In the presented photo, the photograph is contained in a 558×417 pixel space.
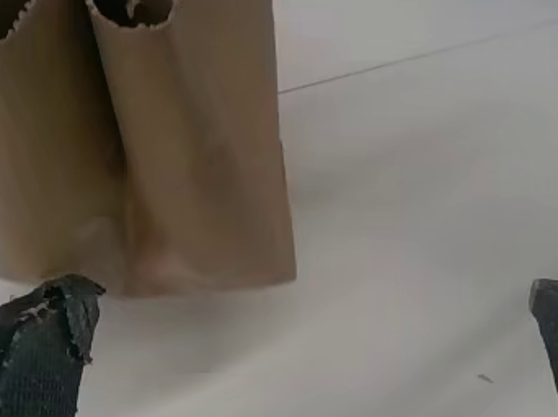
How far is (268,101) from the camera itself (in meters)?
0.15

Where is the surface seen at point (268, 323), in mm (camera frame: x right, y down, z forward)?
(-5, 49, 270)

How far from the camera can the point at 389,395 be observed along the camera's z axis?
0.823 feet

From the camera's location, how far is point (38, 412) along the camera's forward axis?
0.08 m

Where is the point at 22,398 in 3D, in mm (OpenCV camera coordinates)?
(-29, 22, 71)

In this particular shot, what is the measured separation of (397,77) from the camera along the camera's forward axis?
0.46 metres

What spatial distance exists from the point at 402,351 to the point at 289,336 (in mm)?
48

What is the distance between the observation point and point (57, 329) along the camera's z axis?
0.281 feet

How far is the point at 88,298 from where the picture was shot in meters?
0.10

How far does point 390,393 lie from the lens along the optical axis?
0.823ft

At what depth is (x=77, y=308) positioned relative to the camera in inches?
3.69

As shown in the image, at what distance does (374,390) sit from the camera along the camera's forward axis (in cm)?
25.1

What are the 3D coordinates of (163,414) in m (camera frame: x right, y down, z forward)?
(-0.042, 0.075, 0.229)
